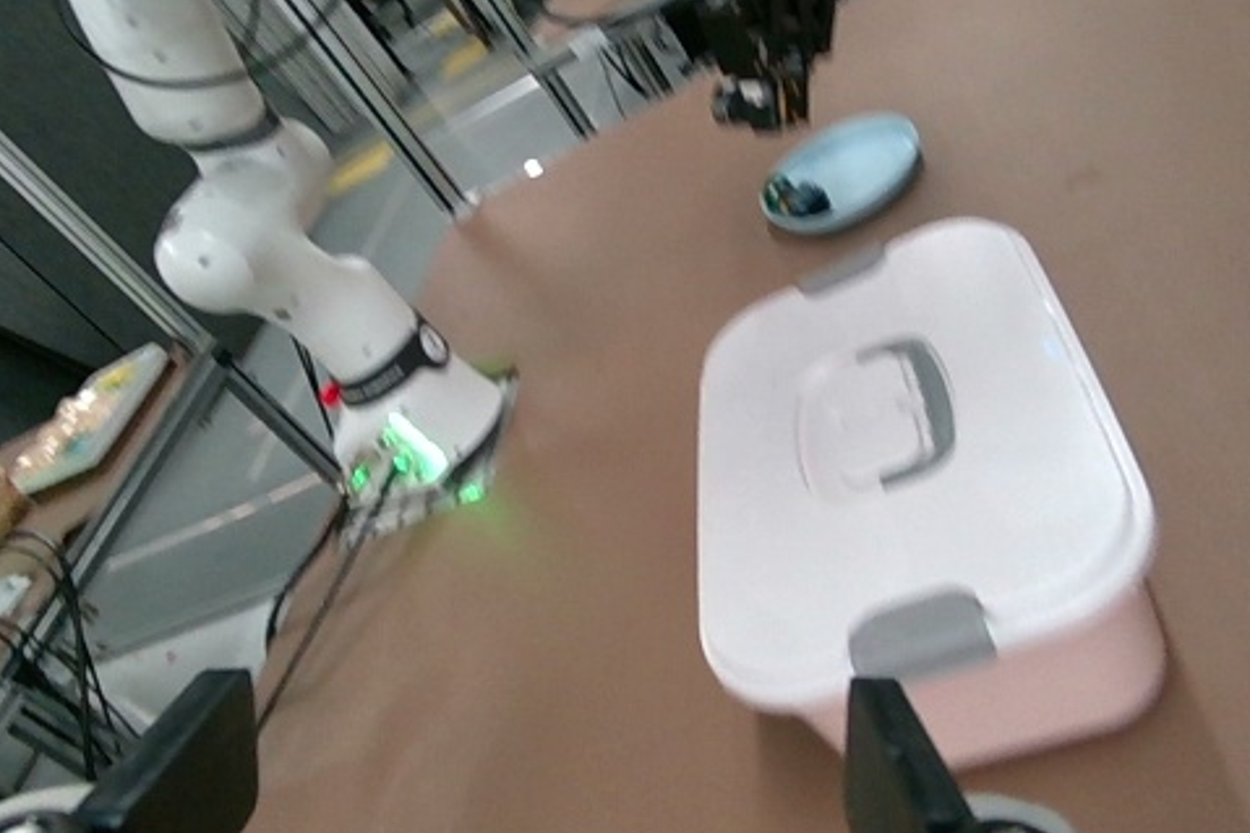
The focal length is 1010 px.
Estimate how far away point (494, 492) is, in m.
1.05
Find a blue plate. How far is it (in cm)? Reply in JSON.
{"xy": [849, 171], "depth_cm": 112.7}
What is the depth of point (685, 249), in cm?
121.2
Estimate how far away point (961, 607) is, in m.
0.45
